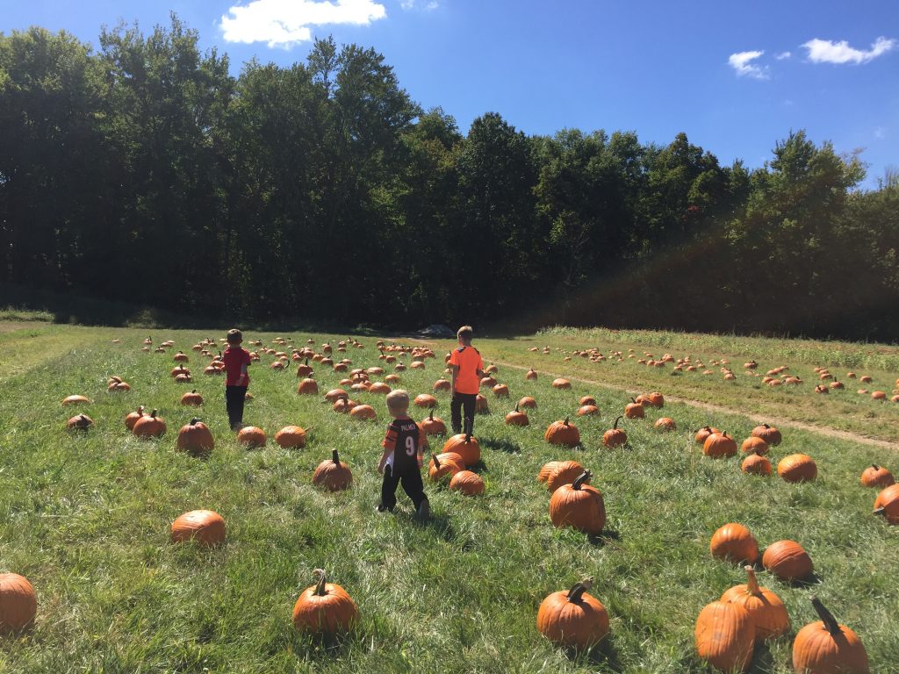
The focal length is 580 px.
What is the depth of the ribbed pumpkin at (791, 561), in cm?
414.1
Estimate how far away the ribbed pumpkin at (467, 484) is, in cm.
572.7
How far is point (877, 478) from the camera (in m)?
6.258
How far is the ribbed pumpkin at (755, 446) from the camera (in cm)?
758.6
